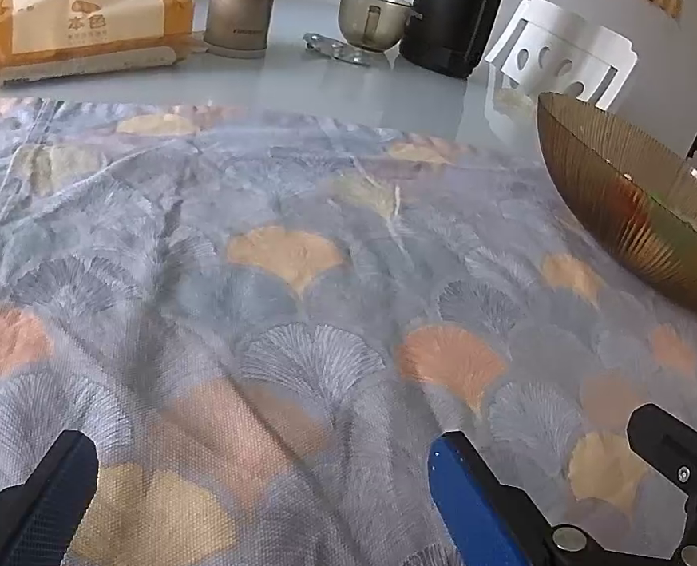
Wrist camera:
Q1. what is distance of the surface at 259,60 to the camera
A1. approx. 0.471 meters

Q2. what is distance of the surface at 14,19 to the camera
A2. approx. 0.285 meters

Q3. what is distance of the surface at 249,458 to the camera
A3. approx. 0.146 meters

